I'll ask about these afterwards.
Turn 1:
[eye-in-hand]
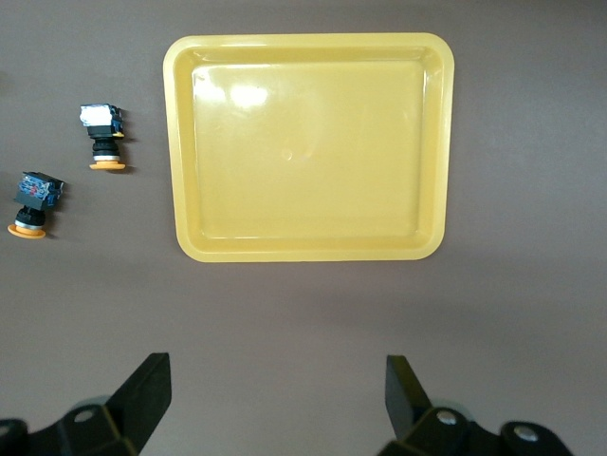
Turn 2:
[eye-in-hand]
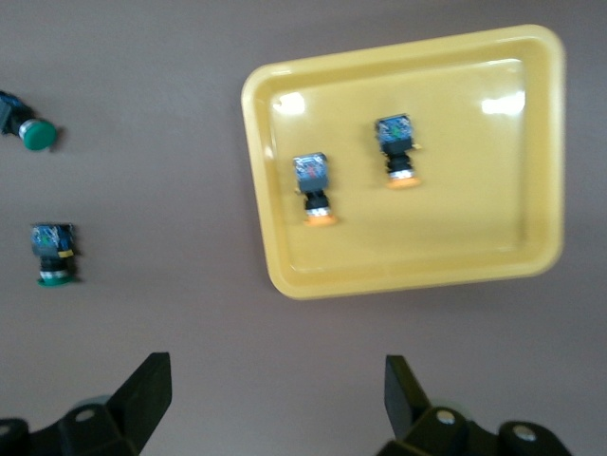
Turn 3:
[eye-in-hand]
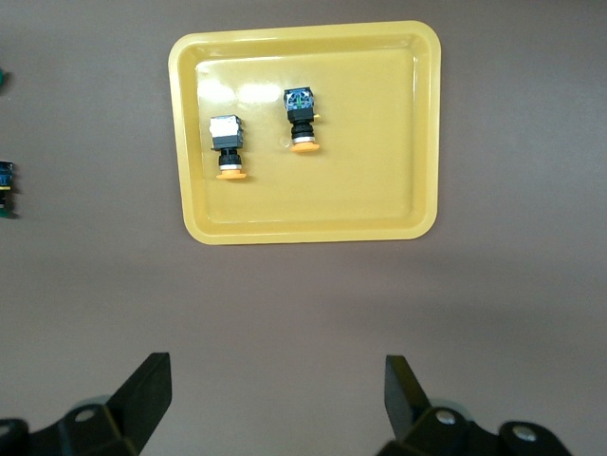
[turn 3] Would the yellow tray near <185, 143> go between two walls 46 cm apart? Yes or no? yes
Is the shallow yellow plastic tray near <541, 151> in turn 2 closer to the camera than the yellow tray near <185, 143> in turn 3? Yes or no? yes
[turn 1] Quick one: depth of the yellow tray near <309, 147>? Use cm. 46.3 cm
